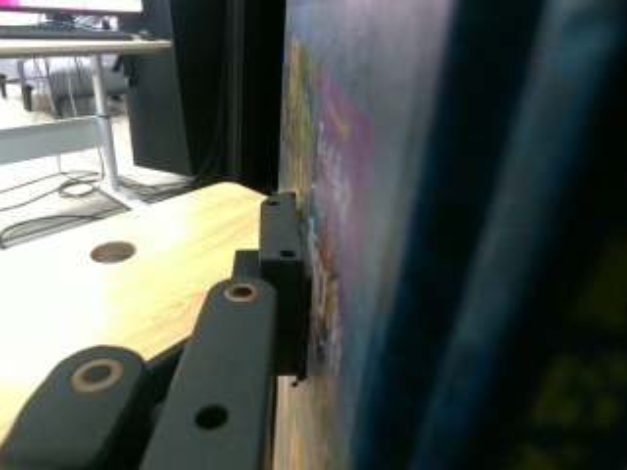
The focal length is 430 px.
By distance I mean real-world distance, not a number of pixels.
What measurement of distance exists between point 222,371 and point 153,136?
2.03 meters

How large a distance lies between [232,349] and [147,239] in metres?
0.47

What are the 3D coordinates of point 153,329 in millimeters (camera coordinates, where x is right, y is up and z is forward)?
(-142, -84, 369)

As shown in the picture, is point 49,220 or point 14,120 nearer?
point 49,220

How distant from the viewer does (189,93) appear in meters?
1.63

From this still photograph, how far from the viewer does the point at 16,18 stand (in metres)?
1.57

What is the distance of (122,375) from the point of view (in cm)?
6.1

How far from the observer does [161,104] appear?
1753 mm

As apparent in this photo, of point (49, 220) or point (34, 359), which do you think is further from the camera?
point (49, 220)

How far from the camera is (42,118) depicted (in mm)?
3002

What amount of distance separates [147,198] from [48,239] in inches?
60.46

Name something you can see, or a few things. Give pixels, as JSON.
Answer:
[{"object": "cover", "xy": [461, 196]}]

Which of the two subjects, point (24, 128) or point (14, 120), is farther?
point (14, 120)

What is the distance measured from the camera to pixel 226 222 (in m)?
0.56

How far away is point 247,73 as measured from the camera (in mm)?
1470

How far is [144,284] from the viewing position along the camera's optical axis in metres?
0.42

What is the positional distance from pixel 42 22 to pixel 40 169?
891mm

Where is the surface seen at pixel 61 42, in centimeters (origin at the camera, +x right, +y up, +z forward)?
(-83.7, 64.2, 135.5)
